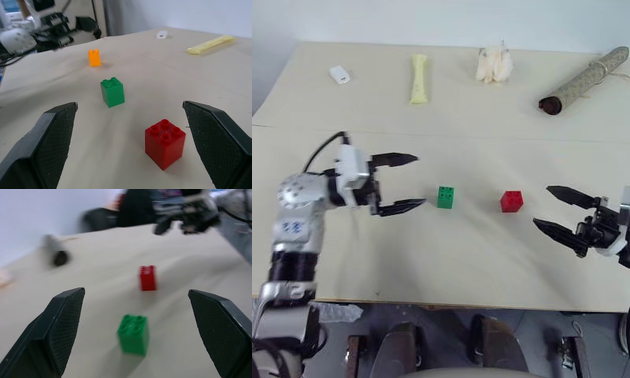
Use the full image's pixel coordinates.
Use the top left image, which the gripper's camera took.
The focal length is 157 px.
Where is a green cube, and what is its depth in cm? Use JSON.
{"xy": [112, 92], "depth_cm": 26.1}
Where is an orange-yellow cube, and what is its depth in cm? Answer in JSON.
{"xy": [94, 57], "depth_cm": 43.5}
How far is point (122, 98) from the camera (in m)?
0.277
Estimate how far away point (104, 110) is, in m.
0.269
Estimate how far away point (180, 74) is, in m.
0.352
